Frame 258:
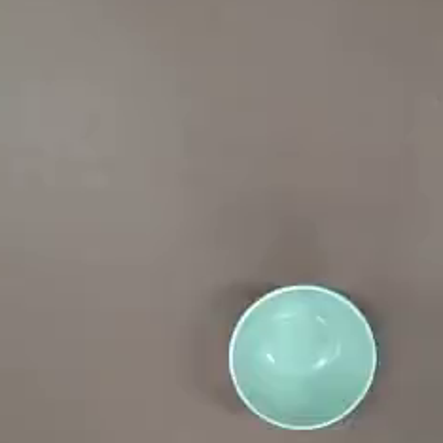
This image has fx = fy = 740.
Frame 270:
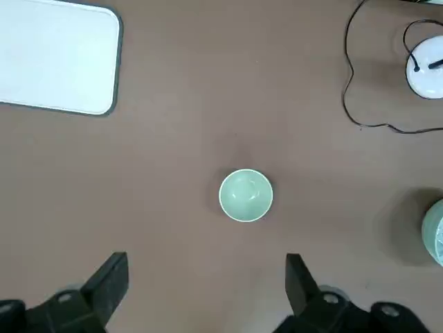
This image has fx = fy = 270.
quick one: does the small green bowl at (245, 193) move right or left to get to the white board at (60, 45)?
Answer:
Left.
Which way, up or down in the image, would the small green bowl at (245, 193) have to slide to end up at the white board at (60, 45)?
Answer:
Up.
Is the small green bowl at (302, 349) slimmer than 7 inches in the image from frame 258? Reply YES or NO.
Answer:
YES.
